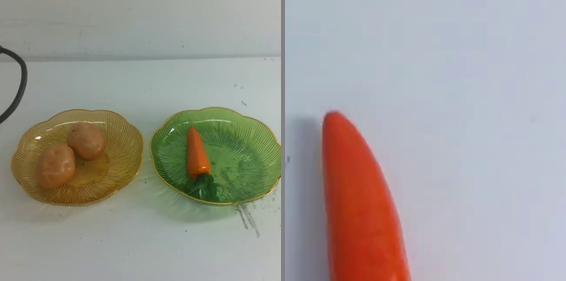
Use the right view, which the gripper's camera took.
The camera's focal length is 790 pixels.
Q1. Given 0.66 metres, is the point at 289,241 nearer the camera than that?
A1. Yes

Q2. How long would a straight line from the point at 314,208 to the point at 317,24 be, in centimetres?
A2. The distance is about 6.9 centimetres.

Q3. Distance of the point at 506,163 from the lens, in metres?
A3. Roughly 0.287 metres.

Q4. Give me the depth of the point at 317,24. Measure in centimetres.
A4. 29.2 centimetres.

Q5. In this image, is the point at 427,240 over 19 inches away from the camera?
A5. No

